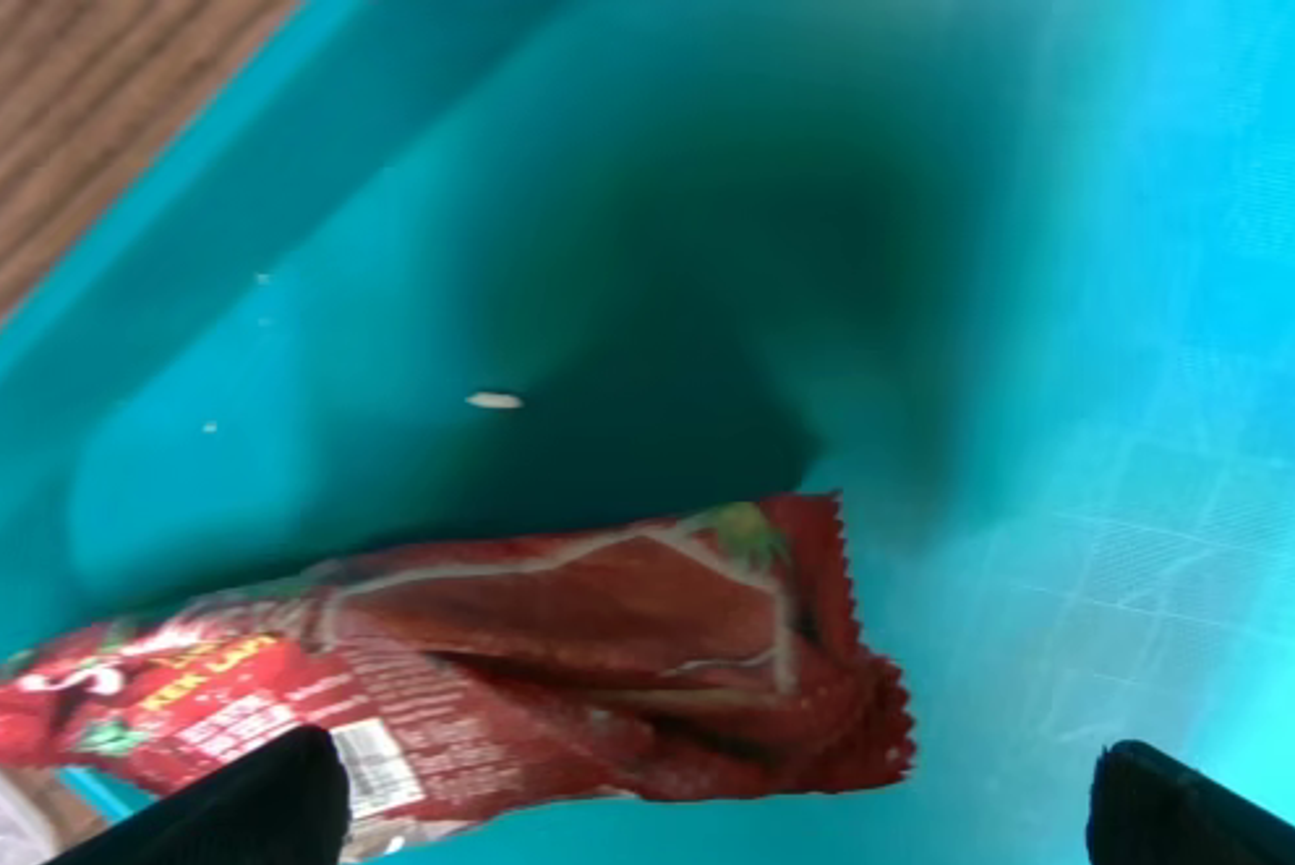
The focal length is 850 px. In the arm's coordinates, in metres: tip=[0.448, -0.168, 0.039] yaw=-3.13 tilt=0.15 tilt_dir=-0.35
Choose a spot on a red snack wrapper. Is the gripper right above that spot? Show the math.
Red snack wrapper: at (523, 670)
Where the gripper would land: (728, 703)
Error right in the image ~ -0.026 m
Error up in the image ~ 0.001 m
Image right, in the arm's axes = (cos(yaw), sin(yaw)) = (cos(-3.13), sin(-3.13)) = (-1.000, -0.012)
Image up, in the arm's axes = (-sin(yaw), cos(yaw)) = (0.012, -1.000)
Move = error right * image right + error up * image up = -0.026 * (-1.000, -0.012) + 0.001 * (0.012, -1.000) = (0.026, -0.001) m
Target = tip + move = (0.448, -0.168) + (0.026, -0.001) = (0.474, -0.169) m
Distance to move = sqrt(0.026**2 + (-0.001)**2) = 0.026 m
Lined up (within 0.02 m)? 0.026 >= 0.02, so no
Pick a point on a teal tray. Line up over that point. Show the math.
Teal tray: at (1069, 273)
Where the gripper would land: (728, 703)
Error right in the image ~ 0.040 m
Error up in the image ~ 0.050 m
Image right, in the arm's axes = (cos(yaw), sin(yaw)) = (cos(-3.13), sin(-3.13)) = (-1.000, -0.012)
Image up, in the arm's axes = (-sin(yaw), cos(yaw)) = (0.012, -1.000)
Move = error right * image right + error up * image up = 0.040 * (-1.000, -0.012) + 0.050 * (0.012, -1.000) = (-0.039, -0.050) m
Target = tip + move = (0.448, -0.168) + (-0.039, -0.050) = (0.409, -0.218) m
Distance to move = sqrt((-0.039)**2 + (-0.050)**2) = 0.063 m
Already lined up (within 0.02 m)? 0.063 >= 0.02, so no
